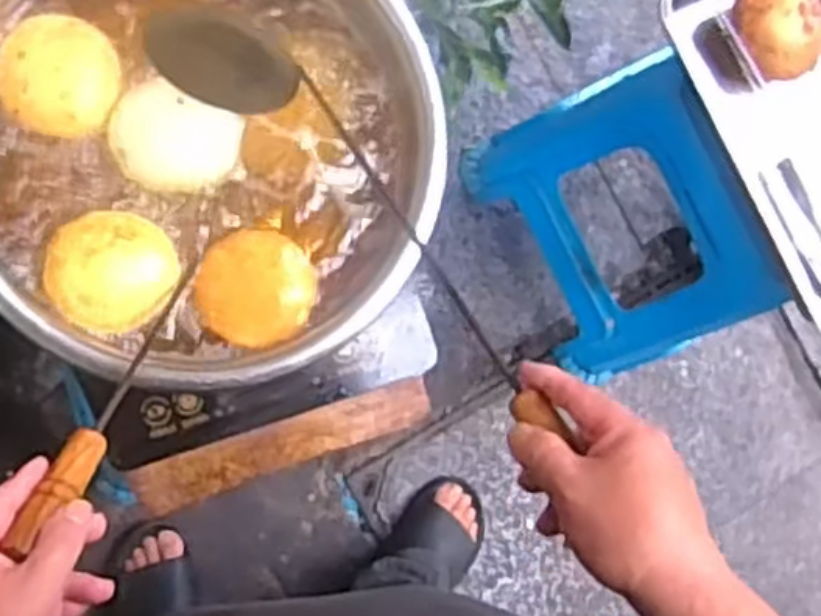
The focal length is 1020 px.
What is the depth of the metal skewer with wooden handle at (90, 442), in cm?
64.8
